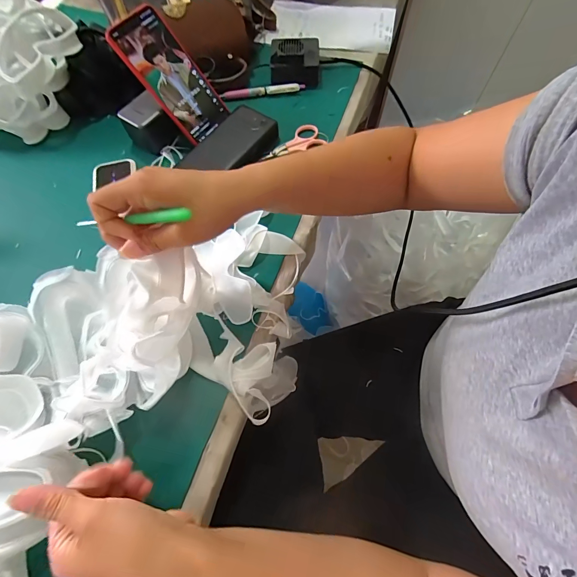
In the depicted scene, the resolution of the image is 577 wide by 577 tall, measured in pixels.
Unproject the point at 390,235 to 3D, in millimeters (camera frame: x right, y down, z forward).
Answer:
(234, -121, 757)

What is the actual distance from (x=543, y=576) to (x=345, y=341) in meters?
0.352

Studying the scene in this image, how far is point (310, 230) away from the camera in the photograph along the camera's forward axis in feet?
1.402

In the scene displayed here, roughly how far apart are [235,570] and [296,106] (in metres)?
0.564

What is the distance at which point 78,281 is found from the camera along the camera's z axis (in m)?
0.349

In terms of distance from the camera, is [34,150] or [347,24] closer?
[34,150]

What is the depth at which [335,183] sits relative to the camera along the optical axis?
33.6cm

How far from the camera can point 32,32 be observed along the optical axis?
1.572ft

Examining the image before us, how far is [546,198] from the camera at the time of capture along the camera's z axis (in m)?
0.231

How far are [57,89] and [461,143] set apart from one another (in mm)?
565

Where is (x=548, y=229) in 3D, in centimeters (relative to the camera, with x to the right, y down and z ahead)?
(18.6, -4.2, 23.6)

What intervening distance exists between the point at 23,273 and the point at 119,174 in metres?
0.192

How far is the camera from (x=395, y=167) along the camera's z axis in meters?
0.344

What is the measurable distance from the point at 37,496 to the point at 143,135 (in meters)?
0.436

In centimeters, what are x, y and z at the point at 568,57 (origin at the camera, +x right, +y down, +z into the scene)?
(42.3, -34.9, 50.0)

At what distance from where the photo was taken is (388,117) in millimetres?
769

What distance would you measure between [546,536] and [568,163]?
23.1 centimetres

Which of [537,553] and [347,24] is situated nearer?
[537,553]

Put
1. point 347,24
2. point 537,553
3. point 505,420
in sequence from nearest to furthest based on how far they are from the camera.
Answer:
point 537,553, point 505,420, point 347,24

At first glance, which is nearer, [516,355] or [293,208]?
[516,355]

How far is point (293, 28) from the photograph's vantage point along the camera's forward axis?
0.602 m

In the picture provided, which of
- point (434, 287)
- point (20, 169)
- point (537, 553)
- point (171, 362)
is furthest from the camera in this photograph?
point (434, 287)

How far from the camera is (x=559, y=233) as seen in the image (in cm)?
22.7
